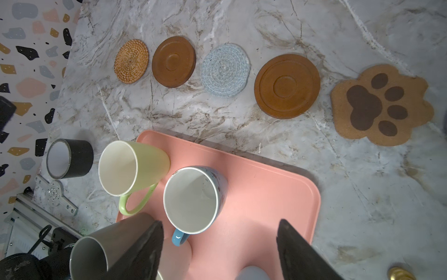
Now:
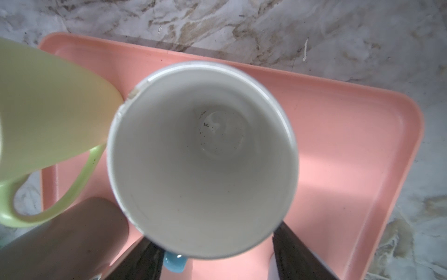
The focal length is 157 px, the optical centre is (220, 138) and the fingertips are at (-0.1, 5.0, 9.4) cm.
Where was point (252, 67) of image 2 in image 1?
[232, 155]
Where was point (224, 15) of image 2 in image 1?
[221, 128]
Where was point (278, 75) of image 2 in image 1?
[245, 160]
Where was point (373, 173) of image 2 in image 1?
[300, 222]
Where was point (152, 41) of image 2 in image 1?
[188, 135]
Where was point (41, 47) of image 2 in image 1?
[140, 134]
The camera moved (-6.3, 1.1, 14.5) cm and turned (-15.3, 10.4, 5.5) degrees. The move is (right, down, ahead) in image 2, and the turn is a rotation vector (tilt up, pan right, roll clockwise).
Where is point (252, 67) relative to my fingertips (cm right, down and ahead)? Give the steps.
In image 1: (232, 155)
Lens distortion: small
Without the rotation = (232, 155) rotated by (15.3, -10.4, -5.5) degrees = (203, 113)
Disparity in x = 203 − 252 = -49 px
Pixels from centre = 203 − 220 = -17 px
Depth = (focal length × move right − pixels from centre × move ahead) ÷ disparity = (157 × (-6.3) − (-17) × 14.5) ÷ (-49) = (-989.1 − (-246.5)) ÷ (-49) = -742.6 ÷ (-49) = 15.2 cm
Right of the camera ≈ 3.2 cm
Down from the camera ≈ -6.5 cm
Offset = (right, down, depth) − fingertips = (3.2, -6.5, 15.2) − (-0.1, 5.0, 9.4) = (3.3, -11.5, 5.8) cm
Is that point where the fingertips would close? no
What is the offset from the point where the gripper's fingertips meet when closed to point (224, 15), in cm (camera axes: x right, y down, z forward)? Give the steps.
In image 1: (221, 128)
Lens distortion: small, but non-square pixels can throw off triangulation
Depth ≈ 15.1 cm
Right of the camera ≈ 0.4 cm
Down from the camera ≈ -11.0 cm
Offset = (right, down, depth) − fingertips = (0.4, -11.0, 15.1) − (-0.1, 5.0, 9.4) = (0.5, -16.0, 5.7) cm
Is that point where the fingertips would close? no
